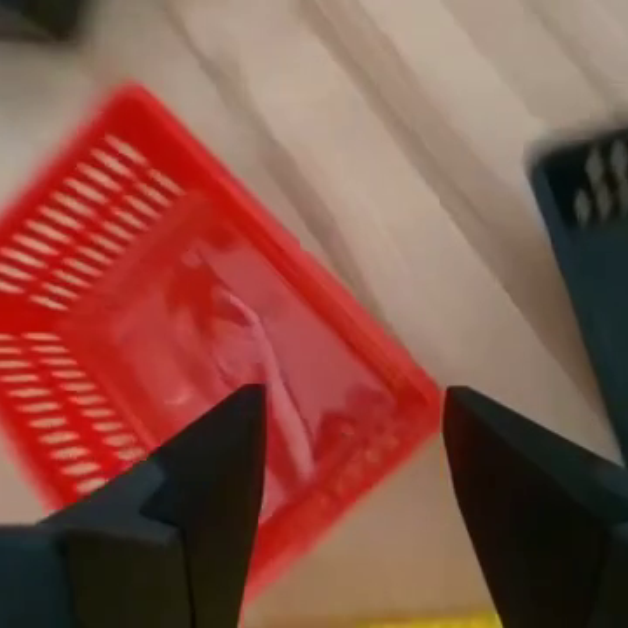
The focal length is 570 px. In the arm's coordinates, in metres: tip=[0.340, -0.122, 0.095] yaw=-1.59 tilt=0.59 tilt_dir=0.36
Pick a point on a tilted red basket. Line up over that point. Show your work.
Tilted red basket: pixel (178, 349)
Spot straight below the gripper: (398, 423)
Offset right in the picture ~ -0.087 m
Offset up in the picture ~ 0.029 m
Picture right, in the arm's axes = (cos(yaw), sin(yaw)) = (cos(-1.59), sin(-1.59)) = (-0.019, -1.000)
Picture up, in the arm's axes = (-sin(yaw), cos(yaw)) = (1.000, -0.019)
Move = offset right * picture right + offset up * picture up = -0.087 * (-0.019, -1.000) + 0.029 * (1.000, -0.019) = (0.031, 0.086) m
New position = tip + move = (0.340, -0.122) + (0.031, 0.086) = (0.371, -0.036) m
Distance to move = sqrt(0.031**2 + 0.086**2) = 0.091 m
Lined up already (within 0.02 m)? 0.091 >= 0.02, so no
